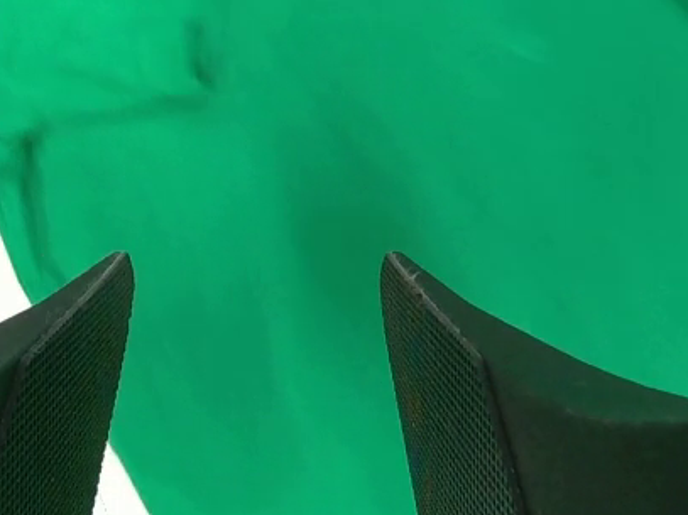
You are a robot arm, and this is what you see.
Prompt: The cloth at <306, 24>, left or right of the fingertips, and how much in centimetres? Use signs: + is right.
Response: 1.8

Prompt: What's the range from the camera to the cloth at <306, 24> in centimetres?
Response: 25.3

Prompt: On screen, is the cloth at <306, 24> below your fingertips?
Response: no

